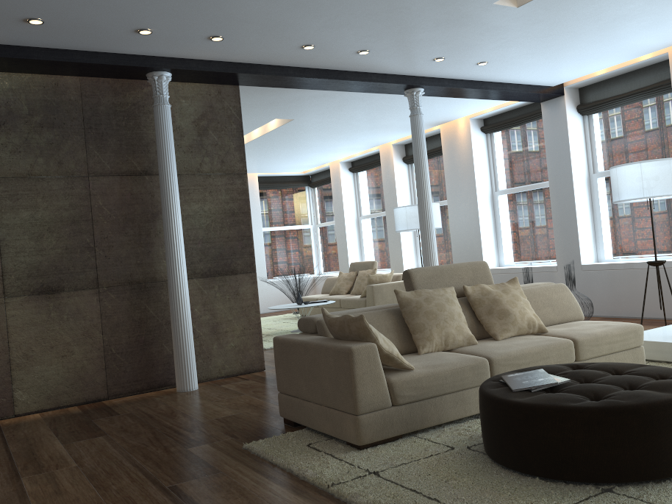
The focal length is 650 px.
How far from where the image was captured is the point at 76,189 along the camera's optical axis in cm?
576

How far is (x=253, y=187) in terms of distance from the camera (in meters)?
14.0

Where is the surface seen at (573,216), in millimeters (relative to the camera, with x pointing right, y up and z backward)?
(3106, 461, -8526)

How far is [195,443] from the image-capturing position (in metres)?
4.10

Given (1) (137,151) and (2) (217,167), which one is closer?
(1) (137,151)

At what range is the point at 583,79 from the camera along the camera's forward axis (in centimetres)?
823

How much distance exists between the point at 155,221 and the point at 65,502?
3278 millimetres

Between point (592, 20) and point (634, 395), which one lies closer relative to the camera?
point (634, 395)

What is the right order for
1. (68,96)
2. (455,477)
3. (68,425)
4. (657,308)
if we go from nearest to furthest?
(455,477), (68,425), (68,96), (657,308)

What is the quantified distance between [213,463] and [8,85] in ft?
12.6

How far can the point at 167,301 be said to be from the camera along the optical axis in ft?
20.1

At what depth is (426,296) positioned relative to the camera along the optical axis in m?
4.50

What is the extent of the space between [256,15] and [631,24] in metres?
3.59

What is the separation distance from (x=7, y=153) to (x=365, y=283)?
6.55 meters

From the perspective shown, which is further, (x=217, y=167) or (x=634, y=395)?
(x=217, y=167)

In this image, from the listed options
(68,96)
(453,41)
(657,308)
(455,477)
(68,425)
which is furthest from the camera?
(657,308)

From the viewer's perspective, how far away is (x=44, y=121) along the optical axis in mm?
5654

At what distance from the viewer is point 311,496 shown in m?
3.00

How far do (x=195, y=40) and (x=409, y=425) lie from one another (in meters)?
3.63

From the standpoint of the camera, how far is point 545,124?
8806mm

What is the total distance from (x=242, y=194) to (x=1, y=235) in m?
2.21

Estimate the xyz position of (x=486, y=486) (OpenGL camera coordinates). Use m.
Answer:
(0.66, -1.03, -2.86)

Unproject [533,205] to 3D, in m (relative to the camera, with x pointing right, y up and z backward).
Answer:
(2.88, 0.68, -9.52)
